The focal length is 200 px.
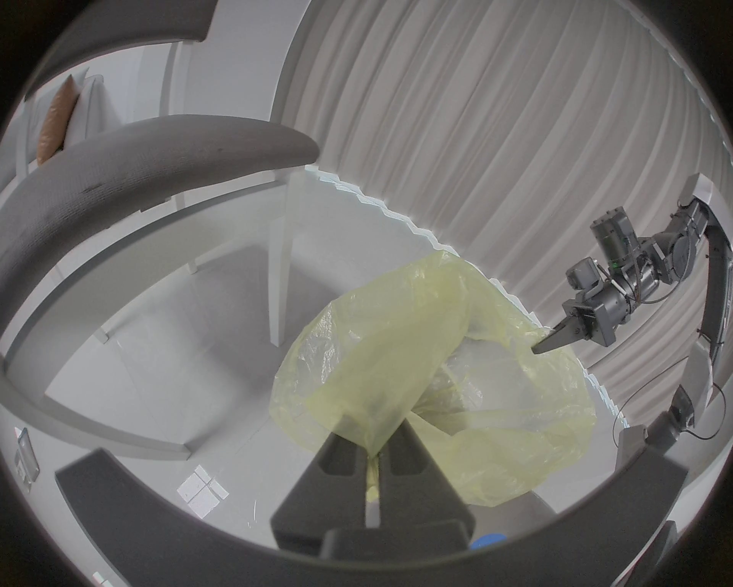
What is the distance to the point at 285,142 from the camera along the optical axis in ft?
0.455

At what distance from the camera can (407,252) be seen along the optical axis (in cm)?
103.7

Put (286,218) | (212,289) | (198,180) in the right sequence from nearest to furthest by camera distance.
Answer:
(198,180), (286,218), (212,289)

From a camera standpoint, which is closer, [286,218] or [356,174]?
[286,218]

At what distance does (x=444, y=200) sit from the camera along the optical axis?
3.771 feet

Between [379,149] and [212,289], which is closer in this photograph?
[212,289]

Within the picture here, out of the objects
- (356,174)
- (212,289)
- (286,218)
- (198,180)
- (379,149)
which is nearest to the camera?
(198,180)

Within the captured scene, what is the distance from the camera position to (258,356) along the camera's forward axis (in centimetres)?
42.8

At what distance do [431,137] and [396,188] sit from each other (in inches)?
15.86

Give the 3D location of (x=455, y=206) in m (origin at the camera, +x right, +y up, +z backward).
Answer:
(0.556, 0.553, -1.123)

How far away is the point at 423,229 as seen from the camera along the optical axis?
4.302ft

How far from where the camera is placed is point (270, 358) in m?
0.437

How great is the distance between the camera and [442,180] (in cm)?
106.5

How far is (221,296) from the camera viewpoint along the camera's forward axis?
486mm

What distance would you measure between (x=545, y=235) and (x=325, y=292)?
1.276 meters

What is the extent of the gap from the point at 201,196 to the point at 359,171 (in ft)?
4.877

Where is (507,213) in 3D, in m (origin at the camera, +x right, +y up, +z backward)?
(0.828, 0.476, -0.963)

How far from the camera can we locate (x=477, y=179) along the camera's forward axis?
0.975 meters

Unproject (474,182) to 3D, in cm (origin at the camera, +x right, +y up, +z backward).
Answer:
(63.8, 66.4, -99.1)

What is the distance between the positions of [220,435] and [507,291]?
1.580 meters

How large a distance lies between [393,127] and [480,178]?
62.0 cm

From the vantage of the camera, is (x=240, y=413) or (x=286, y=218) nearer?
(x=286, y=218)

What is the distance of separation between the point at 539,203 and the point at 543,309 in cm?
70.0
